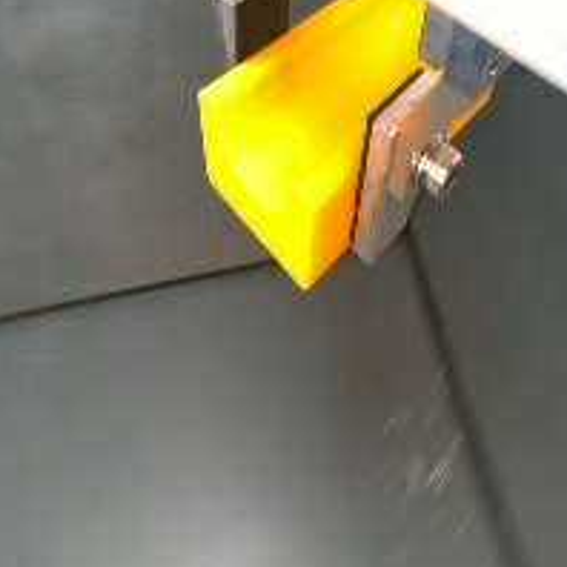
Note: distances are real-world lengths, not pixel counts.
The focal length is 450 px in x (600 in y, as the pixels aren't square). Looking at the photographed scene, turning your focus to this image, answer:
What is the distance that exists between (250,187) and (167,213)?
0.653 ft

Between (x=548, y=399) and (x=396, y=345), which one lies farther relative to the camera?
(x=396, y=345)

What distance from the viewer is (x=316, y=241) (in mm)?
119

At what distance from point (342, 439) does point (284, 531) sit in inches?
2.14

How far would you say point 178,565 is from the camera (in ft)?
0.858

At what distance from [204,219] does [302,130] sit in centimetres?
19.9

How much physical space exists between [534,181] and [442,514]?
0.530ft

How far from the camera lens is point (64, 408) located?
0.303 metres

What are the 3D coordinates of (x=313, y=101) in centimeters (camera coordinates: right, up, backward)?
(0.9, 4.3, -13.8)

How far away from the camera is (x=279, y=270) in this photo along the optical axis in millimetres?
333

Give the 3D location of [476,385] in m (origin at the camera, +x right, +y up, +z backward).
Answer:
(0.120, -0.047, -0.278)

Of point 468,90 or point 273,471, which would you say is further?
point 273,471

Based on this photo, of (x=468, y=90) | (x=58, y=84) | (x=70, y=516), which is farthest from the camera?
(x=58, y=84)

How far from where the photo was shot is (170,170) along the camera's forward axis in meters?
0.314

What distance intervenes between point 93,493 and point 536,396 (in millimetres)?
267

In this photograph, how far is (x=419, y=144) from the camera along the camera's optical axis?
10.9 centimetres

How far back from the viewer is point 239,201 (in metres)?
0.142

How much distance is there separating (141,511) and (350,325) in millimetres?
163

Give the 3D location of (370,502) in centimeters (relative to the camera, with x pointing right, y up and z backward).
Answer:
(5.2, -9.8, -27.1)

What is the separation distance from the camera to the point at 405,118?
10.4cm

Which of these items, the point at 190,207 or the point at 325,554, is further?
the point at 190,207

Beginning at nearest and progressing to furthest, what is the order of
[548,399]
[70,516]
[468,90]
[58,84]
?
[468,90] → [548,399] → [70,516] → [58,84]

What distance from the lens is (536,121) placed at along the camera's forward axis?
0.920 feet
